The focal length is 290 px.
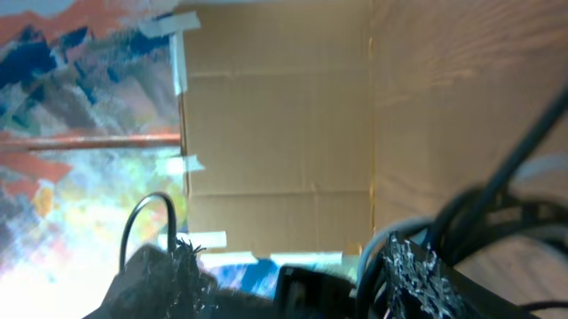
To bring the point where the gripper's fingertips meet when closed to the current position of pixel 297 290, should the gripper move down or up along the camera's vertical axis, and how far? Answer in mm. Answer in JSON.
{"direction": "down", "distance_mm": 42}

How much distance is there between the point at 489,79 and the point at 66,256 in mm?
1244

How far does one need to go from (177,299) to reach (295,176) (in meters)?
0.837

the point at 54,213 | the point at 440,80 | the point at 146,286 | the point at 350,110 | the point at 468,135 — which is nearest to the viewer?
the point at 146,286

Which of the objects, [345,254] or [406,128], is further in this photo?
[345,254]

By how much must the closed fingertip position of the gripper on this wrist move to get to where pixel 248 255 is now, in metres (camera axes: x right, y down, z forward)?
(-0.106, 0.287, 0.851)

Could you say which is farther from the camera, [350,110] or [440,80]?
[350,110]

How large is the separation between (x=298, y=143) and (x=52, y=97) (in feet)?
2.618

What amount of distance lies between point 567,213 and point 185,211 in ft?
2.951

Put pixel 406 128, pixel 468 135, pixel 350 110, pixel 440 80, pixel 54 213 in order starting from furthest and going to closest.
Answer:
pixel 54 213 > pixel 350 110 > pixel 406 128 > pixel 440 80 > pixel 468 135

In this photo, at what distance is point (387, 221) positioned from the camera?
77.2 centimetres

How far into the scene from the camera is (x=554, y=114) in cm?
26.5

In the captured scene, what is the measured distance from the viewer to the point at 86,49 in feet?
2.917

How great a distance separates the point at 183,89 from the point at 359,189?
637mm

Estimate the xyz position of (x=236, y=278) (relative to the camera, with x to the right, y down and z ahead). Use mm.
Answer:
(-150, 406, 964)

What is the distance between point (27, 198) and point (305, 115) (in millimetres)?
964

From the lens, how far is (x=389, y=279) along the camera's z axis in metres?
0.077

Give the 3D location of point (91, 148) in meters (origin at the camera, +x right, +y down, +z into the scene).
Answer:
(-0.616, -0.031, 0.929)

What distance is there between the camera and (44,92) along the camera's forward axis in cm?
90.8

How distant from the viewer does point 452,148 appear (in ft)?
1.449

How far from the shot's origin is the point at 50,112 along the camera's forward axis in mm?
917

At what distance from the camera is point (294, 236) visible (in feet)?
3.063

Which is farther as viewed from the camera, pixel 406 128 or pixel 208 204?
pixel 208 204

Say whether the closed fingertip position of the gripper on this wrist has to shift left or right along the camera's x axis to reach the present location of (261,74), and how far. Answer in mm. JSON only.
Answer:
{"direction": "left", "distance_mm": 61}

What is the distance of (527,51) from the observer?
0.292 meters

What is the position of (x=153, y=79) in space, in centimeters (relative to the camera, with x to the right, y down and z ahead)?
(-40.2, -24.7, 90.0)

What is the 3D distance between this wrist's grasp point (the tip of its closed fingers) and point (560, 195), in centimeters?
30.6
